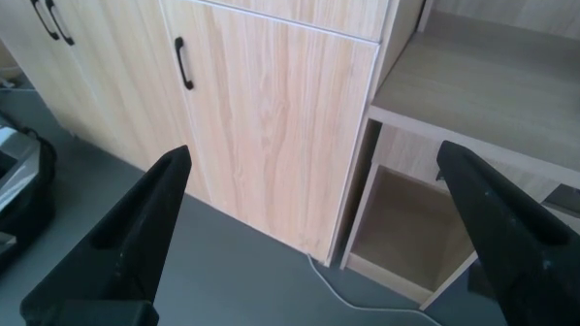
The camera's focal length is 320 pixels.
Input: what depth is the spot at pixel (x=164, y=286) at
A: 24.5 in
B: 38.7 in
C: 96.6 in
D: 61.1 in
Output: B
Input: Is the spot at pixel (x=241, y=174) at less than 80 in from the camera?
A: Yes
B: No
Output: A
Input: Give me the depth of the spot at pixel (x=324, y=110).
A: 45.1 in
B: 155.2 in
C: 24.3 in
D: 83.6 in
Output: C
Input: is the spot at pixel (x=69, y=117) behind the spot at pixel (x=481, y=242) depth-wise
A: Yes
B: No
Output: A
